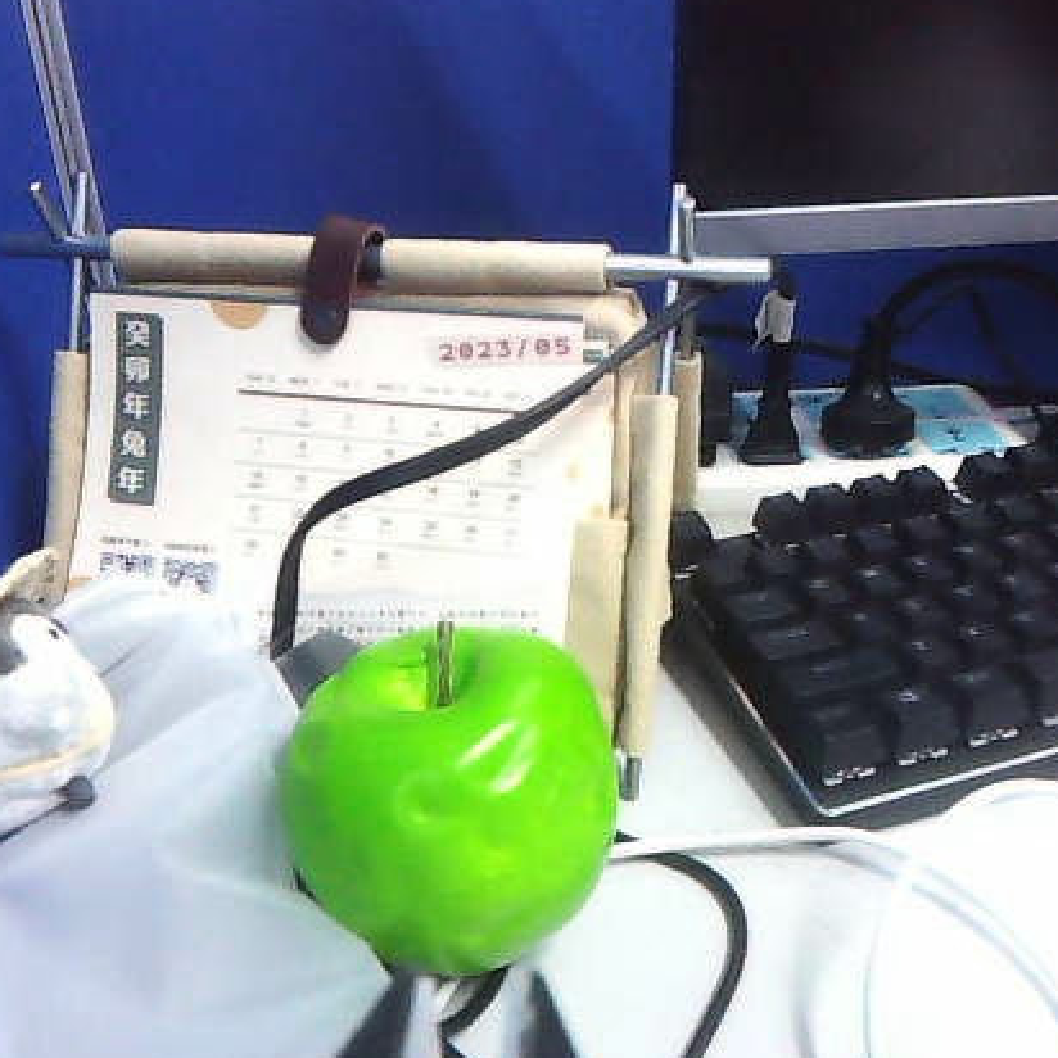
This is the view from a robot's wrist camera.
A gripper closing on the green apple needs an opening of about 7.7 cm.
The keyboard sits 36.4 cm from the camera.
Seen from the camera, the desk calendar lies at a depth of 35.9 cm.
